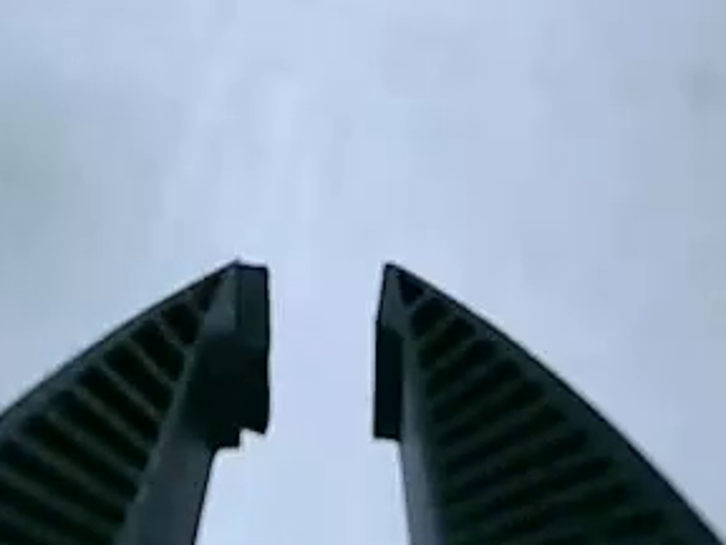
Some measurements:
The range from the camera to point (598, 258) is 23cm.
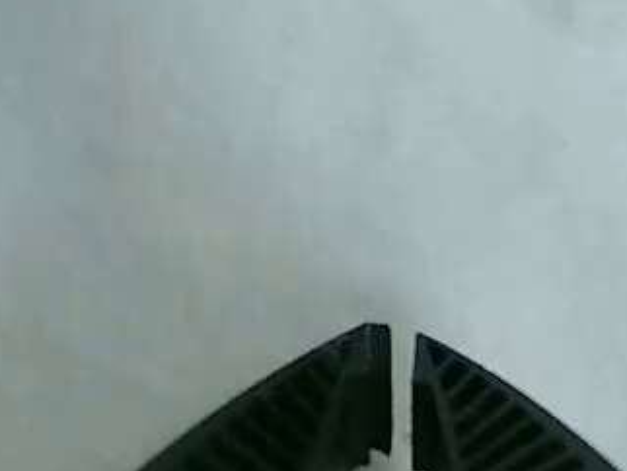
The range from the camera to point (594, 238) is 13cm.
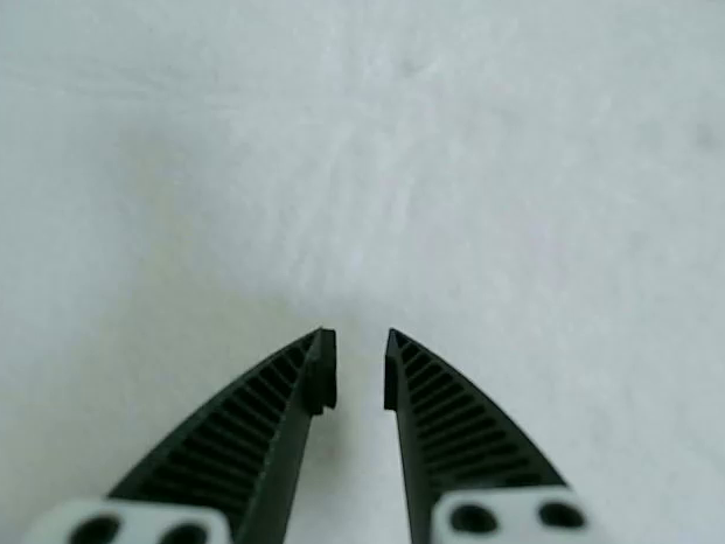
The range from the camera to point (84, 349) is 17cm.
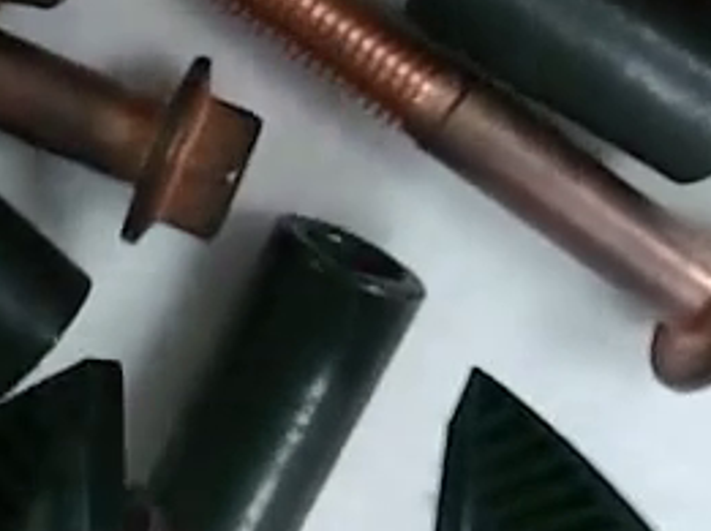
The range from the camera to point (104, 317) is 14cm.
